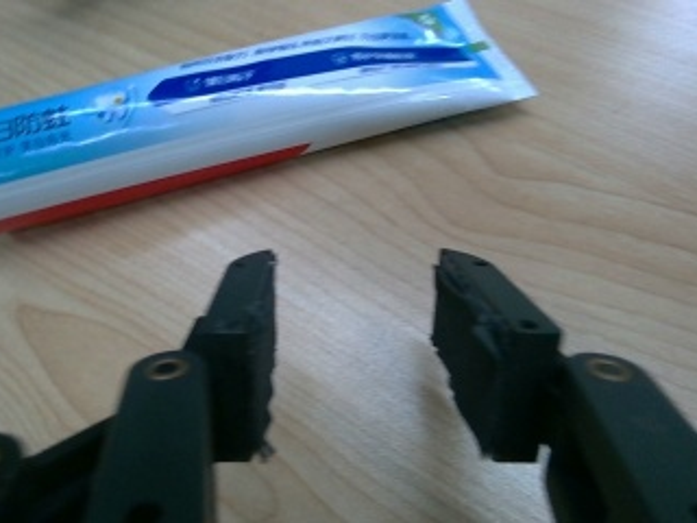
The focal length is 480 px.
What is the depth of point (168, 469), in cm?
5.1
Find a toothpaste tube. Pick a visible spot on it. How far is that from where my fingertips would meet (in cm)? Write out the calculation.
Where the fingertips would meet: pixel (352, 288), depth ≈ 11.2 cm
Toothpaste tube: pixel (35, 162), depth ≈ 14.1 cm
Ahead = object depth - fingertip depth = 14.1 - 11.2 = 2.9 cm
Right of the fingertips ≈ -9.2 cm
Down from the fingertips ≈ -3.6 cm
Total distance = √(ahead² + right² + down²) = √(2.9² + (-9.2)² + (-3.6)²) = 10.3 cm
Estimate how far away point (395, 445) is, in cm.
11.8
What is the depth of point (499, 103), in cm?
15.8
